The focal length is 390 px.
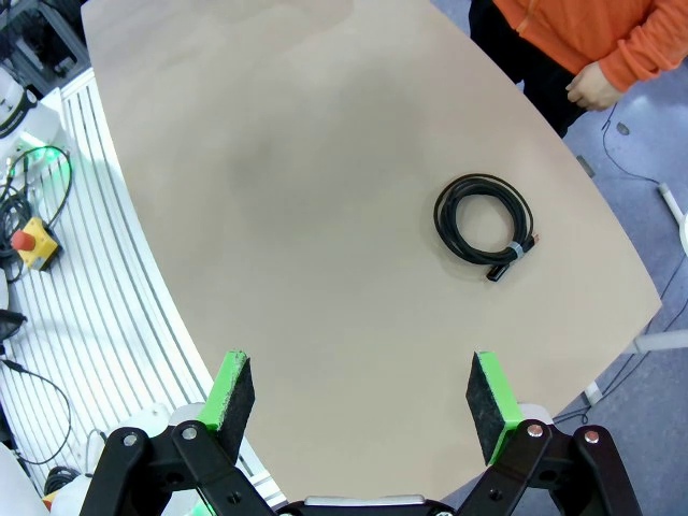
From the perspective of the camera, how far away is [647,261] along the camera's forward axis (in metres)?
1.378

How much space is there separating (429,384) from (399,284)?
0.127 metres

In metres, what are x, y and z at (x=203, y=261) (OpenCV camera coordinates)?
(-0.183, -0.007, 0.480)

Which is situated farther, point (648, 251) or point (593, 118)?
point (593, 118)

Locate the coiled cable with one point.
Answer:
[483, 227]

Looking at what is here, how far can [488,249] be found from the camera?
0.479 meters

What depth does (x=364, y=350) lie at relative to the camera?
45.3 centimetres

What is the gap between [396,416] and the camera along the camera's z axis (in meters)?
0.435

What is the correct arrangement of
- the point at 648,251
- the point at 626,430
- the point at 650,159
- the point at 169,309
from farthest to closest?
the point at 650,159 → the point at 648,251 → the point at 626,430 → the point at 169,309

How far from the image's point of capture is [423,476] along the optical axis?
0.417 meters

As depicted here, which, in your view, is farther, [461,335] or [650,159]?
[650,159]

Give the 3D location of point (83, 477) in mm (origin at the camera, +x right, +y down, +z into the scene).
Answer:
(-336, 269, 363)

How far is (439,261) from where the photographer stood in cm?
47.7

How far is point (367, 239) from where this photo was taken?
1.587ft

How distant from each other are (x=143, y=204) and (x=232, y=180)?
5.43 inches

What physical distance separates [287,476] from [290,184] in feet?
1.214

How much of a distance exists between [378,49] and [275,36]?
0.175 m

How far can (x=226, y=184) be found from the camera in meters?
0.504
